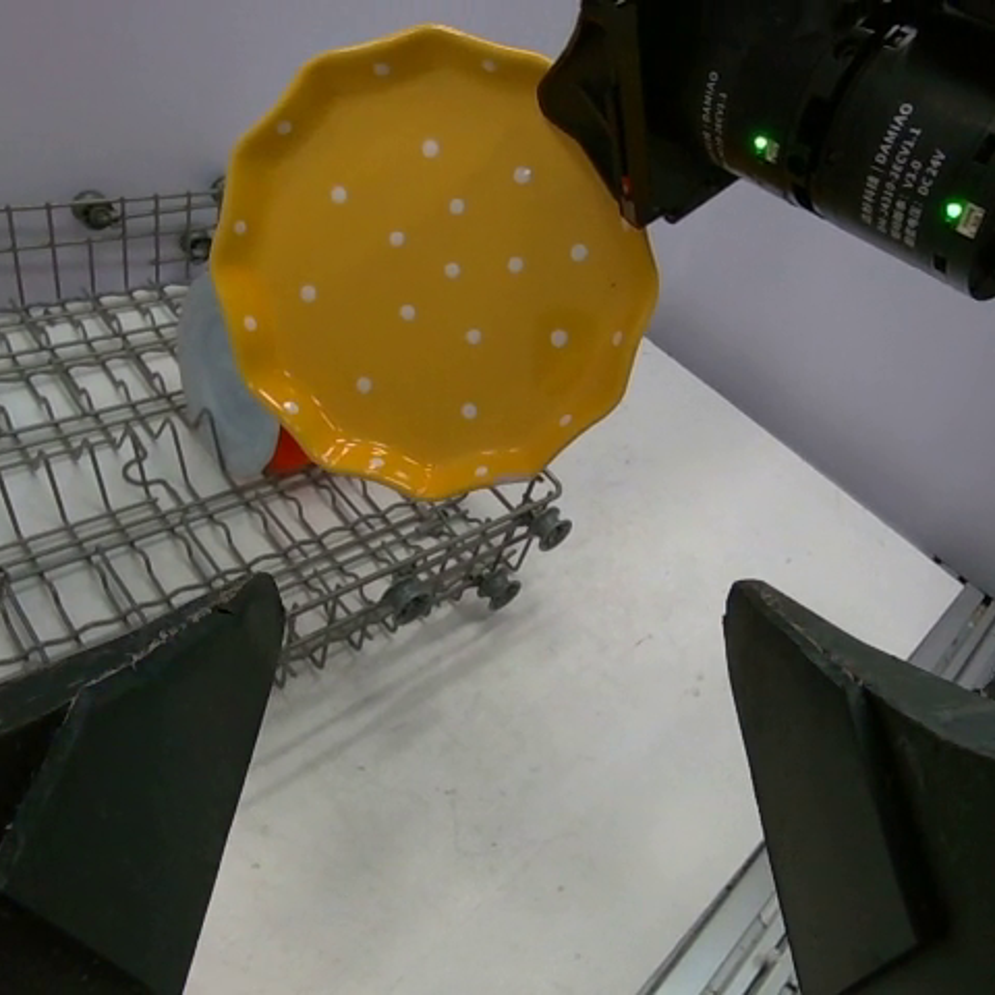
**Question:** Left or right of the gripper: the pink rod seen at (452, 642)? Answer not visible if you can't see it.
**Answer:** not visible

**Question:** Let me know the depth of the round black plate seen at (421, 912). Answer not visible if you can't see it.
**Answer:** not visible

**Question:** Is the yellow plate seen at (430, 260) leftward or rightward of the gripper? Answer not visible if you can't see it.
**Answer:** left

